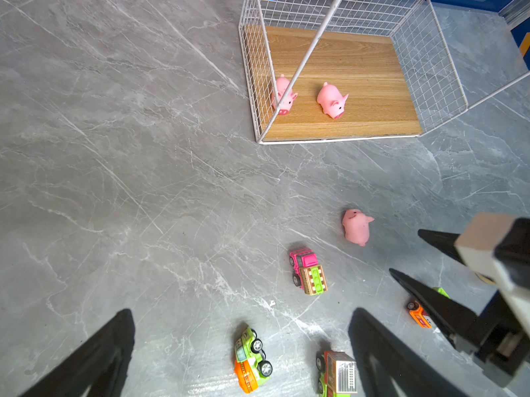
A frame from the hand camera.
How far away from the fingertips is the pink truck, in mm? Leave out the unit.
189
